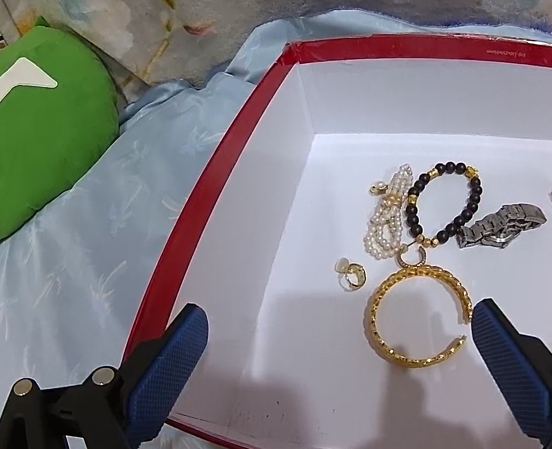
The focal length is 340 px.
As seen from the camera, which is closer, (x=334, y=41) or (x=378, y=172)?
(x=334, y=41)

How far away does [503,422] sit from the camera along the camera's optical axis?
0.378 feet

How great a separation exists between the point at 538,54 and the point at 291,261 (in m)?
0.239

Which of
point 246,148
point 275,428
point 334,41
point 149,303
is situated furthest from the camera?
point 334,41

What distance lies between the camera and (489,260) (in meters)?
0.175

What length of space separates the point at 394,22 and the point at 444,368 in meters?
0.289

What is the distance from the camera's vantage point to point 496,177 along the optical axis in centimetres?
21.1

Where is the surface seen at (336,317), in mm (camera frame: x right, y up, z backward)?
(34, -53, -185)

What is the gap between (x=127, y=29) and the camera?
0.360 metres

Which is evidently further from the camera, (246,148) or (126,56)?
(126,56)

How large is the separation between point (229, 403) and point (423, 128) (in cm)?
25.2

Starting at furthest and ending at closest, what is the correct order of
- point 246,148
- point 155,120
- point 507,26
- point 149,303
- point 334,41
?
point 155,120 → point 507,26 → point 334,41 → point 246,148 → point 149,303

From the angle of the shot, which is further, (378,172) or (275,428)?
(378,172)

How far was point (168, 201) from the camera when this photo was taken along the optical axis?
289 mm

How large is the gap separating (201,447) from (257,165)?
167mm

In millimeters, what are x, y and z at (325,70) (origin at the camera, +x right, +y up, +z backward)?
(36, 122, -244)

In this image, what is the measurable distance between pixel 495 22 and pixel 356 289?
1.131ft

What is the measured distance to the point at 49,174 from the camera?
354mm

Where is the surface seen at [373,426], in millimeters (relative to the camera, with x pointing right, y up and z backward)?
(44, -101, -139)

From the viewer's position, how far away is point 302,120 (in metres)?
0.261

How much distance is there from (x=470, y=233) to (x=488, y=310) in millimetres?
112

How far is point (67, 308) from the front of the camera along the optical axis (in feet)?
0.807

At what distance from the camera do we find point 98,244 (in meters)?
0.284
